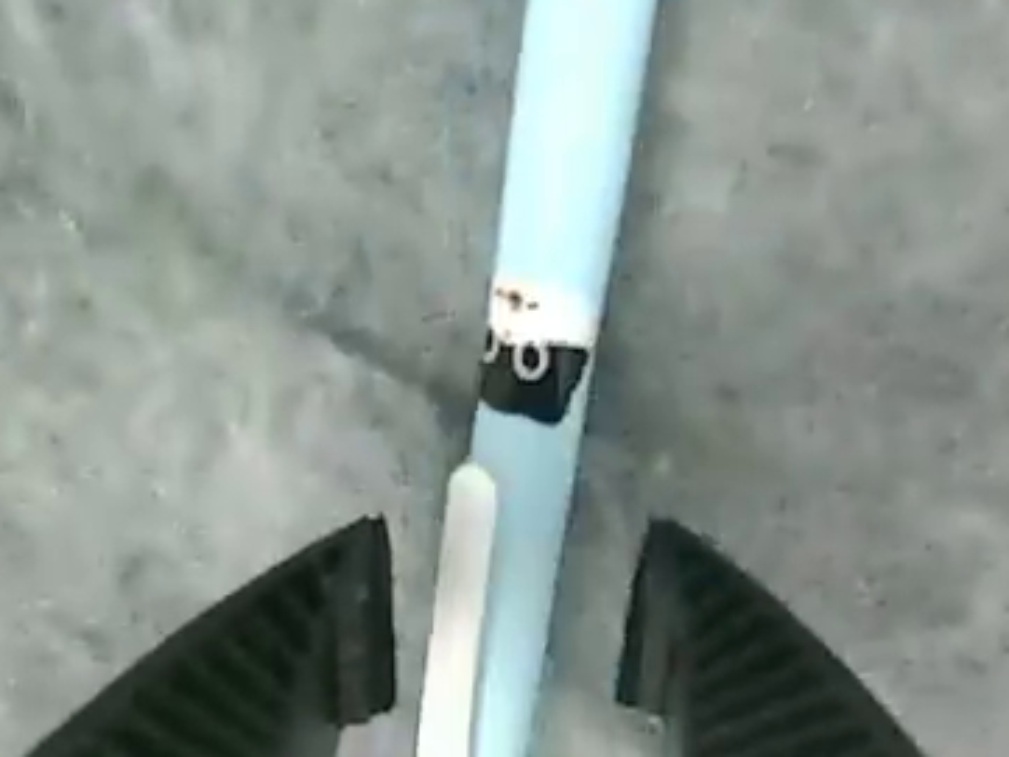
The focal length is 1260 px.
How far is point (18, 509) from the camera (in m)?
0.134
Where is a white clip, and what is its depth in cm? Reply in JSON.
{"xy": [465, 660], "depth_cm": 13.1}
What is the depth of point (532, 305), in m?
0.117
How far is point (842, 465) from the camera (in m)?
0.132
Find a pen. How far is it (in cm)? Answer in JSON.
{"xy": [574, 115], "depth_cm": 11.1}
